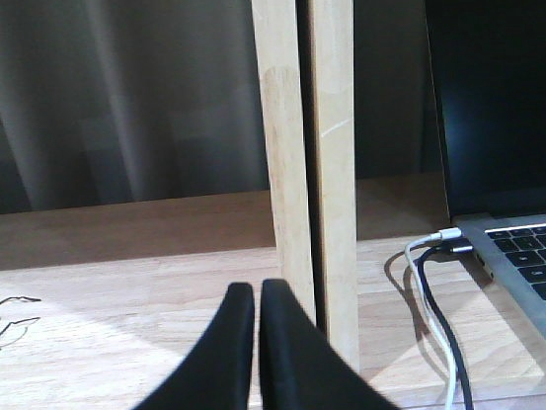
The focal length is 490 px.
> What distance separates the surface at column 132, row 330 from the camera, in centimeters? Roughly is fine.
37
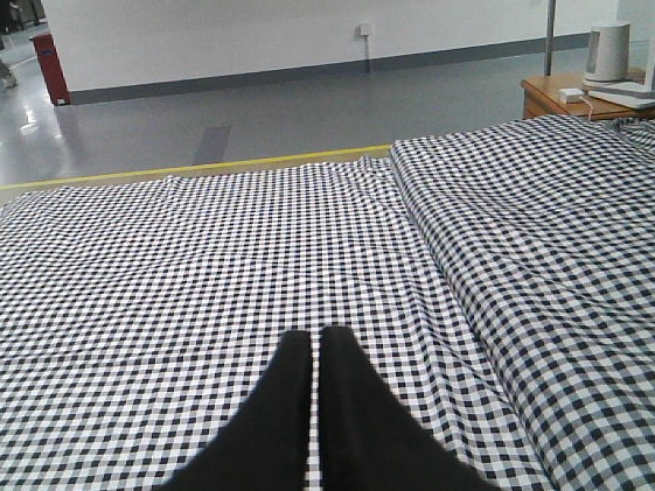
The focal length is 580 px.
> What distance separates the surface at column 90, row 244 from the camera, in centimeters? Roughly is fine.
122
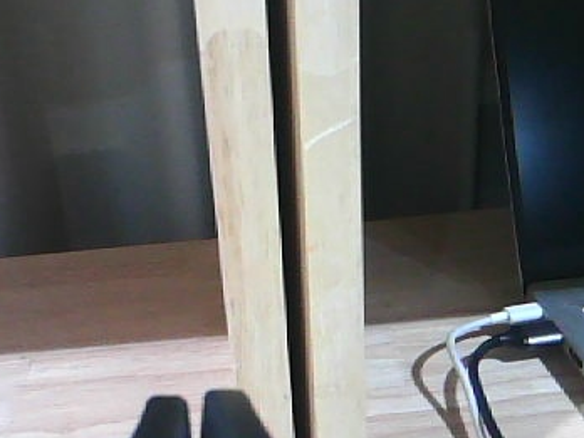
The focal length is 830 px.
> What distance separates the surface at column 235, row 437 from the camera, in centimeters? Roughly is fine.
10
